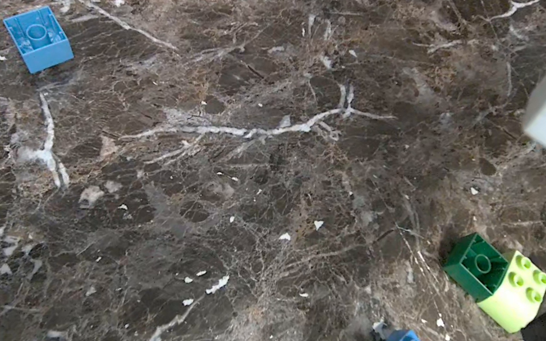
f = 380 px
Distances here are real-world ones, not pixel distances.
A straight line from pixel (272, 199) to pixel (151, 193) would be 0.087 m long.
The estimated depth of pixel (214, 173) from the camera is 0.281 m.
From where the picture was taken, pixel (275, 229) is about 0.276 m away.
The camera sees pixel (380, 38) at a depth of 0.378 m.
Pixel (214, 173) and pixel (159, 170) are 0.040 m apart.
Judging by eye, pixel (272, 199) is 0.284 m from the camera.
